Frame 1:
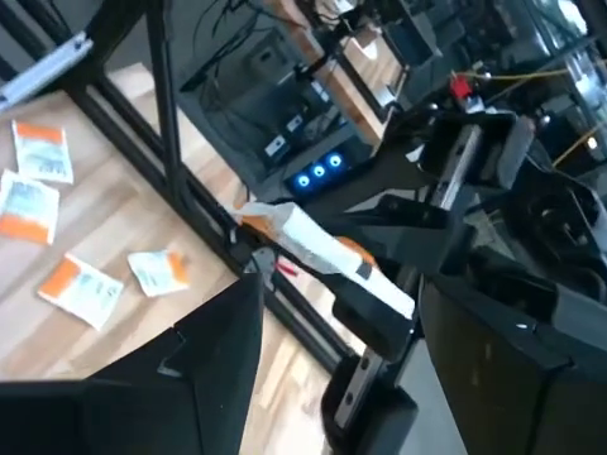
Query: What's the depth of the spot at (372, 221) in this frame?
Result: Around 19.6 centimeters.
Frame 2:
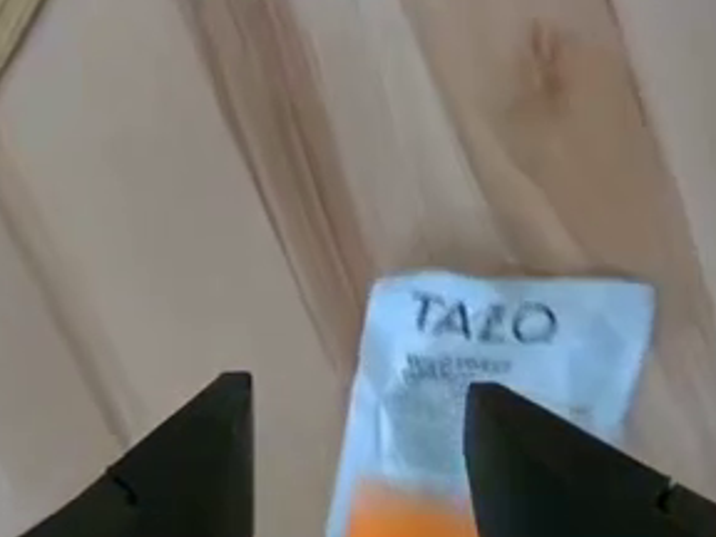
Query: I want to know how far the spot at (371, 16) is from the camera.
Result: The depth is 17.0 centimeters.
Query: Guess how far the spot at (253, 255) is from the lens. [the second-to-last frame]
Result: About 71.3 centimeters from the camera.
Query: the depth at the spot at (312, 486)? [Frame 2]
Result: Close to 20.1 centimeters.
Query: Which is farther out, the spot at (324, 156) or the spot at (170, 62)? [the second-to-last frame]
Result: Probably the spot at (324, 156).
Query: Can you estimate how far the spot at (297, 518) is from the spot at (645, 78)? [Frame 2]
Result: Around 13.2 centimeters, point to point.
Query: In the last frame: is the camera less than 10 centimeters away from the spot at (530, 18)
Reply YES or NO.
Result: NO
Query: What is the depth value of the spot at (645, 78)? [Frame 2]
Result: Somewhere near 17.8 centimeters.
